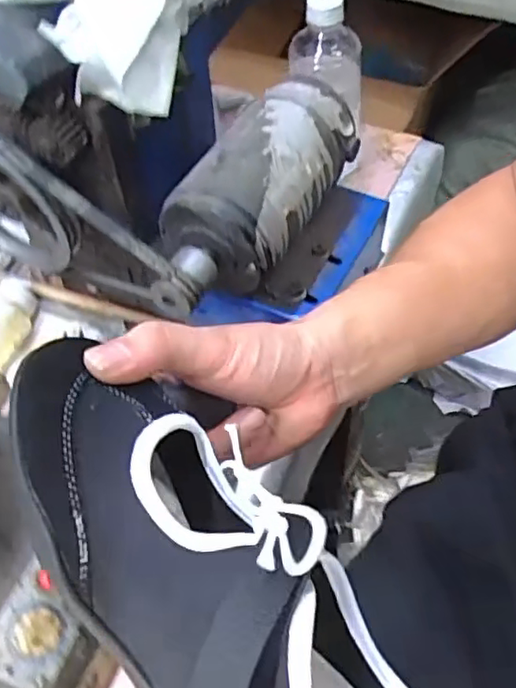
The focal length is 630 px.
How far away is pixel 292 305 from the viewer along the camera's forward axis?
1.557 feet

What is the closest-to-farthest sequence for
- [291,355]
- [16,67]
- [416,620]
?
[291,355], [16,67], [416,620]

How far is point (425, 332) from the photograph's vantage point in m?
0.377

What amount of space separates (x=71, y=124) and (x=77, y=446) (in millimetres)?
242

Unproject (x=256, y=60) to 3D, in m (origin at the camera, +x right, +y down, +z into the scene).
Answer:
(-0.003, -0.610, 1.356)

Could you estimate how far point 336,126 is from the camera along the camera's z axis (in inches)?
18.52

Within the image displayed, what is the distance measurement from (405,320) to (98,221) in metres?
0.199

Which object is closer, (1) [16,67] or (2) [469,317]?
(1) [16,67]

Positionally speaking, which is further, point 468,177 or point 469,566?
point 468,177

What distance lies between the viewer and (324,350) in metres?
0.332

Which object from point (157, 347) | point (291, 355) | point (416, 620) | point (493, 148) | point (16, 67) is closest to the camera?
point (157, 347)

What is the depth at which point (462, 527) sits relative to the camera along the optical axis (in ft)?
1.474

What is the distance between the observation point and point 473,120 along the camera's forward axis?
1.510 m

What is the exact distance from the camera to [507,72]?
55.96 inches

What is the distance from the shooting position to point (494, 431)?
0.489 meters

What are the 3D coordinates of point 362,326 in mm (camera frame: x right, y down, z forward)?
(59, -10, 355)

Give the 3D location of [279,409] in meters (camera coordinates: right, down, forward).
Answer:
(0.011, 0.034, 0.328)

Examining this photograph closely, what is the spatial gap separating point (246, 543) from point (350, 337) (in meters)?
0.148

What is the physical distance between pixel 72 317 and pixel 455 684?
0.409m

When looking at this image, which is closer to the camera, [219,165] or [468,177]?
[219,165]

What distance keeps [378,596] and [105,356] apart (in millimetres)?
287

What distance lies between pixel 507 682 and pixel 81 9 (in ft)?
1.668

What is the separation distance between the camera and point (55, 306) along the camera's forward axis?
0.569m
